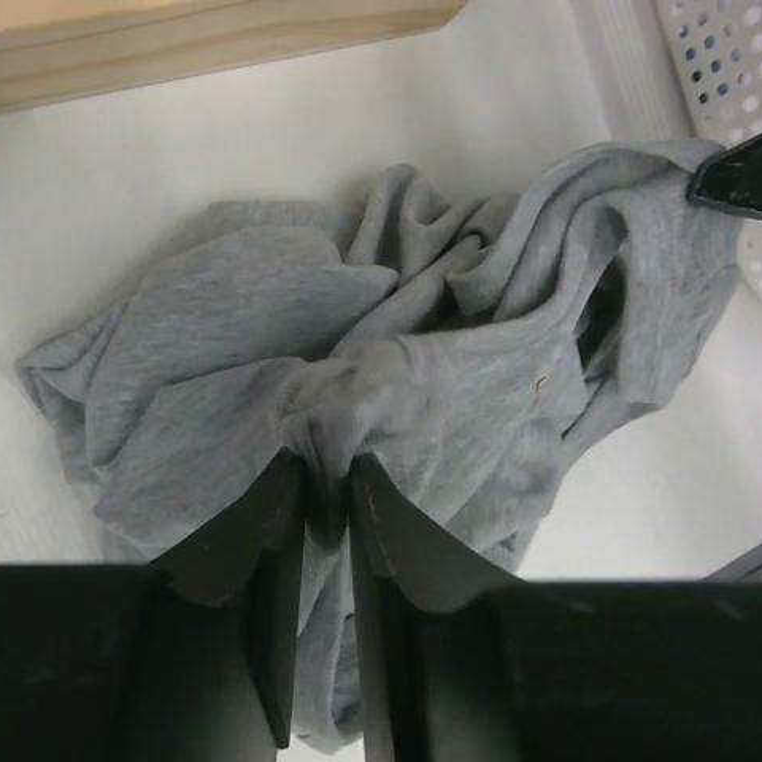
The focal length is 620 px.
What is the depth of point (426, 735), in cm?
5.4
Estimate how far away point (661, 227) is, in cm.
18.9
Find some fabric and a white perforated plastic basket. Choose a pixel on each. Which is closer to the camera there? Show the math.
Fabric: pixel (469, 340), depth ≈ 17.5 cm
White perforated plastic basket: pixel (745, 54), depth ≈ 27.3 cm
Depths: 17.5 < 27.3
Answer: fabric
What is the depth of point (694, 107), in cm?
31.0
